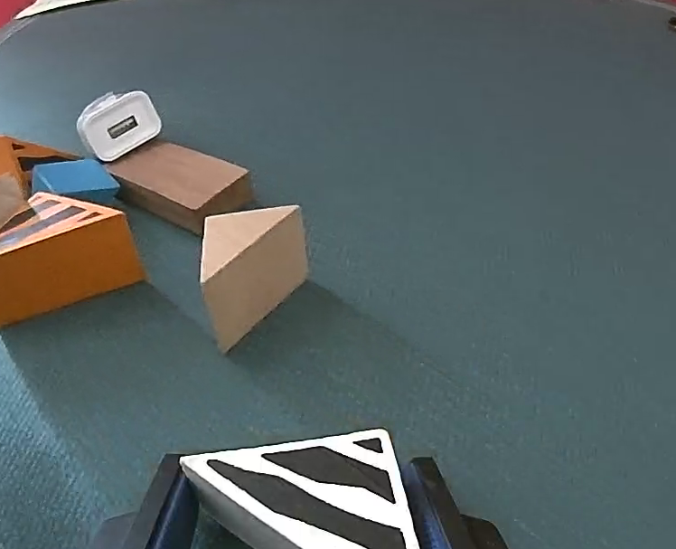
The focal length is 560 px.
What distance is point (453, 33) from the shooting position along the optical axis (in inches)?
13.22

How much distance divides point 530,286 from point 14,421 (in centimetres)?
16.4

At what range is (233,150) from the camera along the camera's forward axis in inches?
9.27

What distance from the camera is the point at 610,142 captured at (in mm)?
238

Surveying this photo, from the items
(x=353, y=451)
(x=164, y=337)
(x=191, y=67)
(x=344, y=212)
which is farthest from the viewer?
(x=191, y=67)

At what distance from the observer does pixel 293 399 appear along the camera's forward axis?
0.473ft

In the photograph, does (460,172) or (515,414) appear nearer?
(515,414)

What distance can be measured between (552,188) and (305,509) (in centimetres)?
16.8

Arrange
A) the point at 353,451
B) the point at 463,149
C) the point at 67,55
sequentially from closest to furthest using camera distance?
the point at 353,451, the point at 463,149, the point at 67,55

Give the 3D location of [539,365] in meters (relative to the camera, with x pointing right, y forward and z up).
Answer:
(0.057, 0.150, -0.025)

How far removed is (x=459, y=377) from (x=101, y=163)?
160mm

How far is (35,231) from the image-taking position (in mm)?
154

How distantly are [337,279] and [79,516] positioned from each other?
104 millimetres

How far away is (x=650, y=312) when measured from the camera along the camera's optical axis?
163 mm

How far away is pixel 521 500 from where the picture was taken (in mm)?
121

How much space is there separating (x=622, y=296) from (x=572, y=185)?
61mm

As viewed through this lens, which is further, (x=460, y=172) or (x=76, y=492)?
(x=460, y=172)

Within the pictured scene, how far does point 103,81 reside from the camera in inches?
12.04

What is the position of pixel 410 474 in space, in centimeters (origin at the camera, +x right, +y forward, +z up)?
(1.5, 10.7, -4.0)

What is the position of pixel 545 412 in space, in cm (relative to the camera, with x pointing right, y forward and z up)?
(5.6, 13.9, -3.6)

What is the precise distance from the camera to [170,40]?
349mm

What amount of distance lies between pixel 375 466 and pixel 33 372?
4.46 inches
